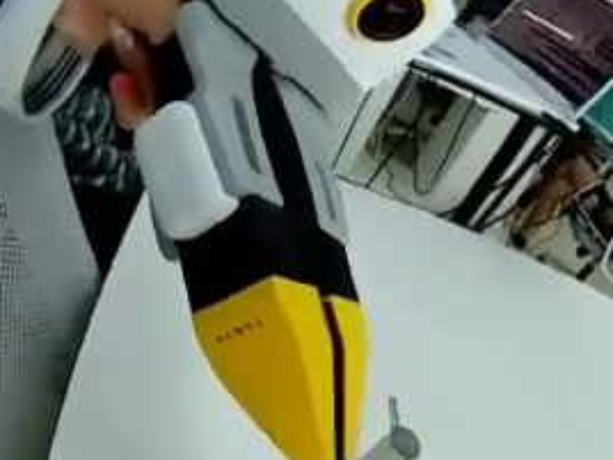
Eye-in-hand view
**Question:** Camera-to-spot at <140, 349> range?
**Answer:** Roughly 27.6 cm

**Question:** Kindly provide the distance between the spot at <140, 349> and the spot at <200, 367>.
**Answer:** Roughly 3.9 cm

**Question:** What's the range from the camera to the spot at <465, 328>?
**Answer:** Roughly 42.2 cm

**Question:** Please tell me whether the spot at <227, 360> or the spot at <122, 321> is farther from the camera.
**Answer:** The spot at <122, 321>

**Question:** How much larger is the depth of the spot at <611, 323> than that of the spot at <495, 435>?
**Answer:** Roughly 25.7 cm

